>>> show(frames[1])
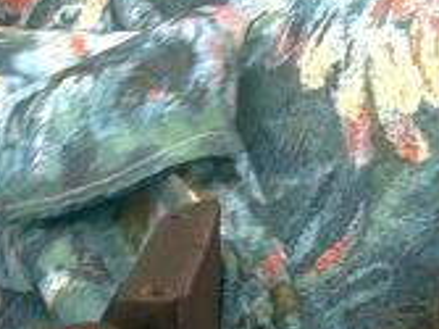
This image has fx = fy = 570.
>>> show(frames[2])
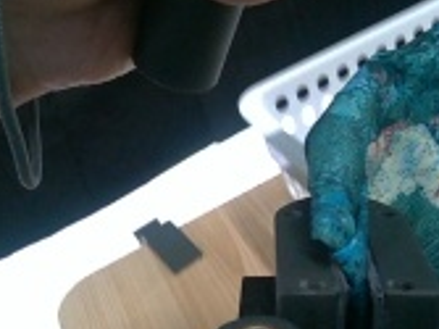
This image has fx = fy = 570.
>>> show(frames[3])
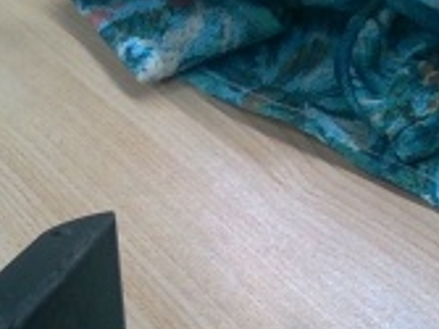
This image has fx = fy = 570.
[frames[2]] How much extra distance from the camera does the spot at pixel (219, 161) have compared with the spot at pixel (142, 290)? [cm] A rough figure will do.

85

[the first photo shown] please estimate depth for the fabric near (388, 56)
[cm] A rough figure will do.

14

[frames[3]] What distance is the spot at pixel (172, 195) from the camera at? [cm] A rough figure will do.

16

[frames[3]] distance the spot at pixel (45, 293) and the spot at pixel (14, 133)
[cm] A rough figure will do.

13

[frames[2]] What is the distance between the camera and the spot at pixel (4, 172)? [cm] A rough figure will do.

102

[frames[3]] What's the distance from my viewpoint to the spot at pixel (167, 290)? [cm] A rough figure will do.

14

